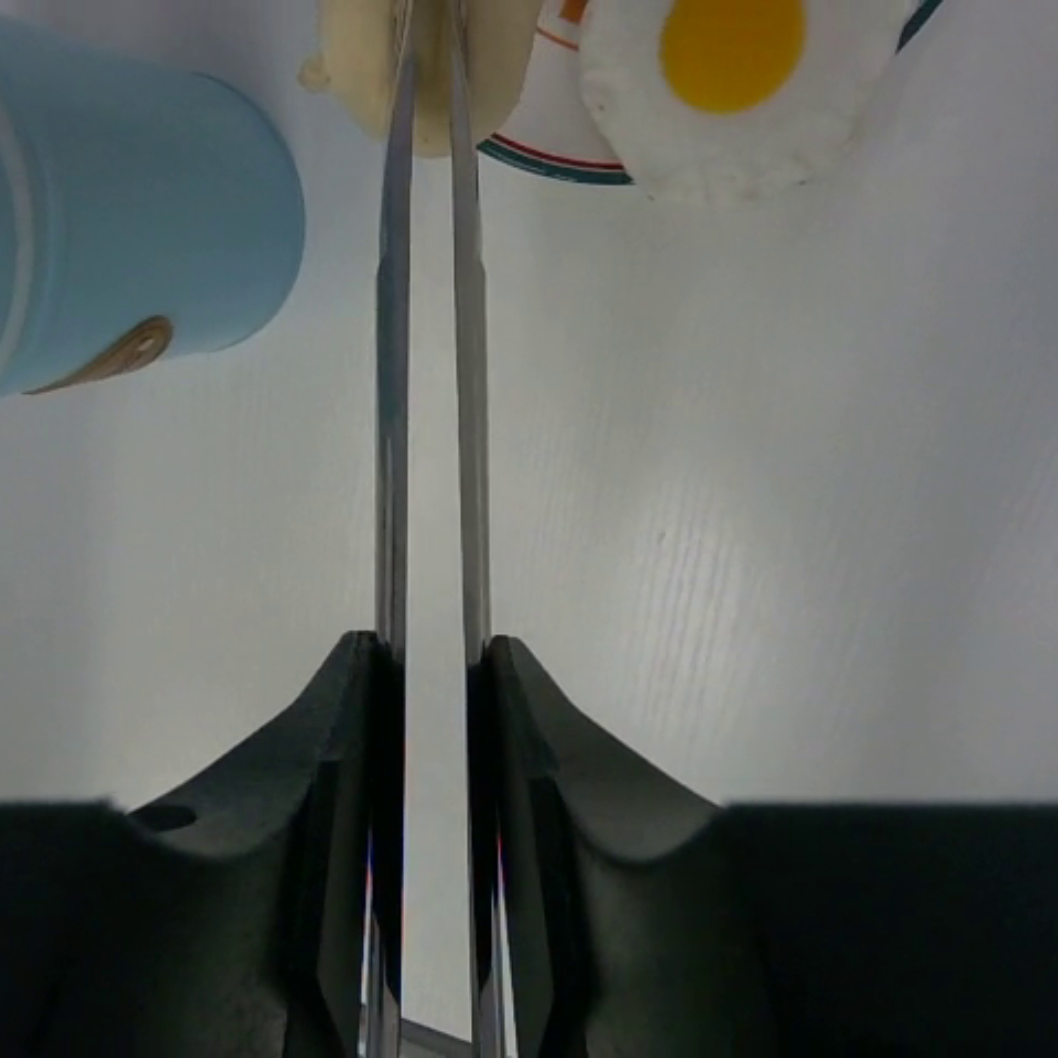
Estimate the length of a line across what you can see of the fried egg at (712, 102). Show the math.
True size ~ 7.9 cm
Edges: (585, 102), (865, 102)
Apparent size = 865 - 585 = 280 px
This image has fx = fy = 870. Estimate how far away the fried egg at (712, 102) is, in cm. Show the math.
Distance from the camera = focal length * true size / apparent size = 870 * 7.9 / 280 = 24.5 cm
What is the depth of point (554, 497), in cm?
33.1
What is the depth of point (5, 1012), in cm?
2.9
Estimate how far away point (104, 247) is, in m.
0.226
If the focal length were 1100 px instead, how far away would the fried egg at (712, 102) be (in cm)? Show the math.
Distance from the camera = focal length * true size / apparent size = 1100 * 7.9 / 280 = 31.0 cm
